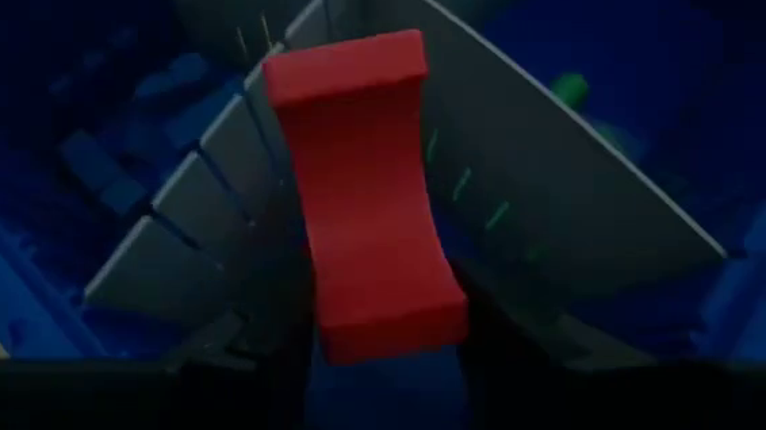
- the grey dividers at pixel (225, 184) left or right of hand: left
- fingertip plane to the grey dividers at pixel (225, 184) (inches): 4
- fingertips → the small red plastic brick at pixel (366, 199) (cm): 2
